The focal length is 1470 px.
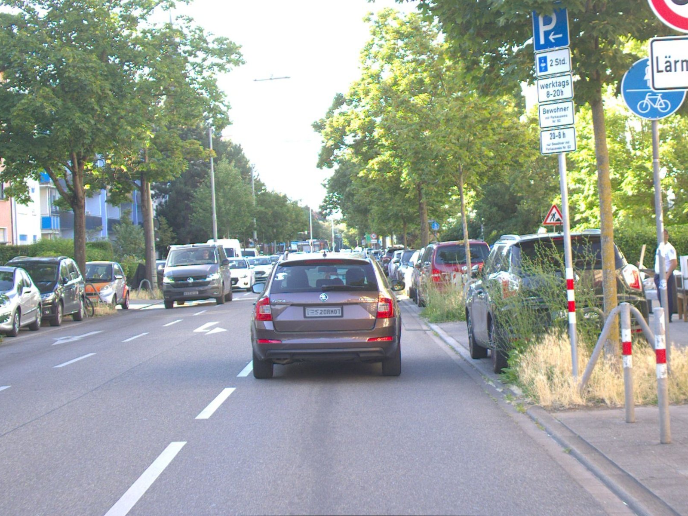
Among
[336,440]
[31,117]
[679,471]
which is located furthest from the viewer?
[31,117]

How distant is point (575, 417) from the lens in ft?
41.1

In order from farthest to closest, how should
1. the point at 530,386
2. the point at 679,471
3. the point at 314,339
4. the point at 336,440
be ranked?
the point at 314,339
the point at 530,386
the point at 336,440
the point at 679,471

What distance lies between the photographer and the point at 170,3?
40.9 meters

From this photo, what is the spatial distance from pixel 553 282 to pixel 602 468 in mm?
6005

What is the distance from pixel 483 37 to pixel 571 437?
16.9ft

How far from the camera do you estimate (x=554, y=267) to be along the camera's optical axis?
15.4 metres

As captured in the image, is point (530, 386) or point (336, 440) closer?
point (336, 440)

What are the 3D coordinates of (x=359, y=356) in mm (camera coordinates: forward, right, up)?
(15793, 165, -1046)

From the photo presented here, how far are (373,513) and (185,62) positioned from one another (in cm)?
3355

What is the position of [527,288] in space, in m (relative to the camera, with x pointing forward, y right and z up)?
(15.80, 1.97, -0.32)

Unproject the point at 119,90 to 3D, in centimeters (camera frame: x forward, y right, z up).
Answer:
(3869, -589, 436)

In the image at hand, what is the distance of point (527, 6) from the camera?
12911 millimetres

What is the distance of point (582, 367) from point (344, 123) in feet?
120

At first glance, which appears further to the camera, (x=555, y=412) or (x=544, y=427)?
(x=555, y=412)

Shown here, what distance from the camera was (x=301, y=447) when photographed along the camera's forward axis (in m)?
11.1

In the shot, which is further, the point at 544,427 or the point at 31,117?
the point at 31,117

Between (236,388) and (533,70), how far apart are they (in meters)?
5.12

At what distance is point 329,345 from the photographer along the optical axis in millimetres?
15802

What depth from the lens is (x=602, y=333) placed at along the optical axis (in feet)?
49.0

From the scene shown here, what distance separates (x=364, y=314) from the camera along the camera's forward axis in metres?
15.9

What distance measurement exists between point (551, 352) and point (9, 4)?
3190 centimetres

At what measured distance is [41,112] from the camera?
123 feet
